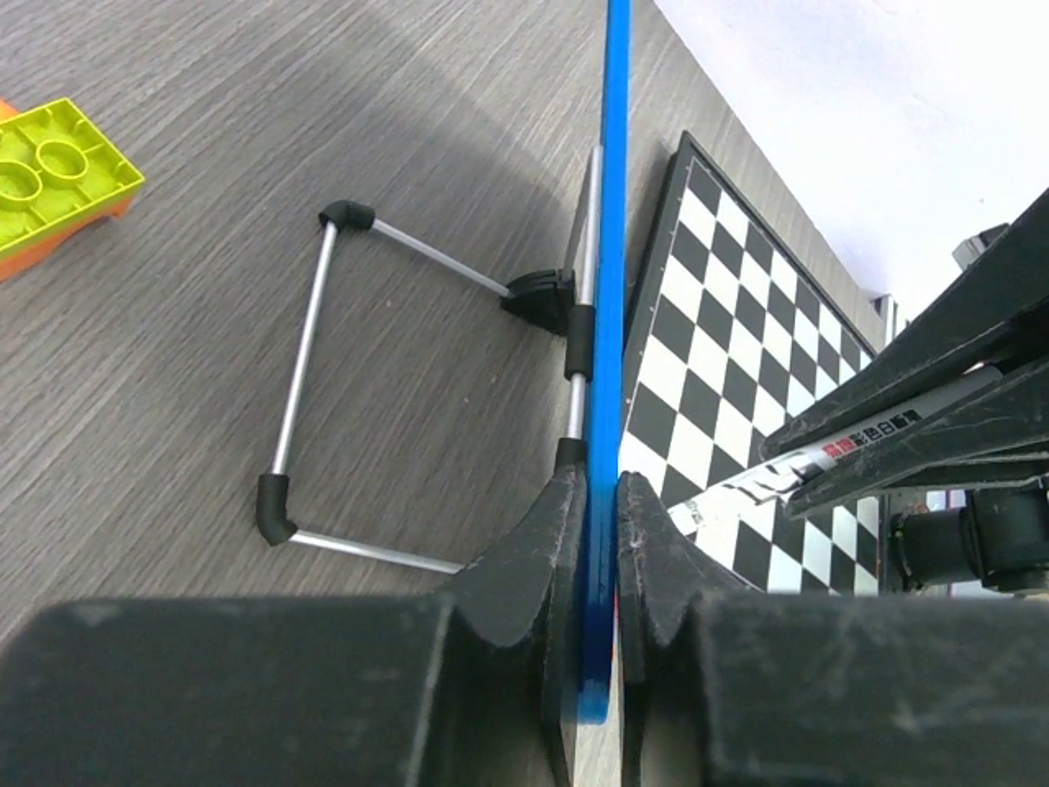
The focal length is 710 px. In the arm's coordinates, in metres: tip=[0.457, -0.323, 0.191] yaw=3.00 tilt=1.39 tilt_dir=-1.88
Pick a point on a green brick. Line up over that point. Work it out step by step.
Green brick: at (12, 181)
Going straight down, the gripper lands at: (291, 592)
Gap right in the picture ≈ -0.117 m
Gap up in the picture ≈ 0.101 m
Picture right, in the arm's axes = (cos(yaw), sin(yaw)) = (cos(3.00), sin(3.00)) = (-0.990, 0.141)
Picture up, in the arm's axes = (-sin(yaw), cos(yaw)) = (-0.141, -0.990)
Move = gap right · picture right + gap up · picture up = -0.117 · (-0.990, 0.141) + 0.101 · (-0.141, -0.990) = (0.102, -0.116) m
Goal = tip + move = (0.457, -0.323) + (0.102, -0.116) = (0.559, -0.439) m
Distance to move = √(0.102² + (-0.116)²) = 0.154 m
Lined up already (within 0.02 m)? 0.154 ≥ 0.02, so no
